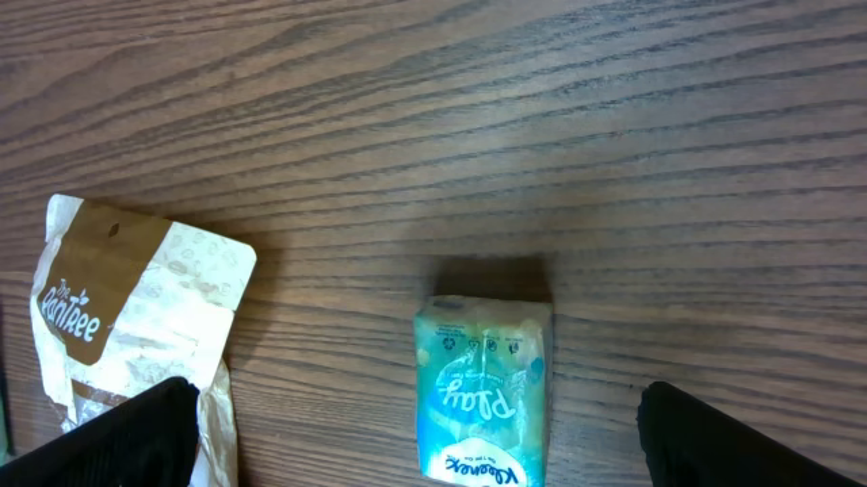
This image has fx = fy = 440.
Question: Fingertips to the tissue pack located at (487,394), what's the distance? Use a full sentence.
Answer: From the end effector fingertips to the tissue pack located at (487,394) it is 6.1 centimeters.

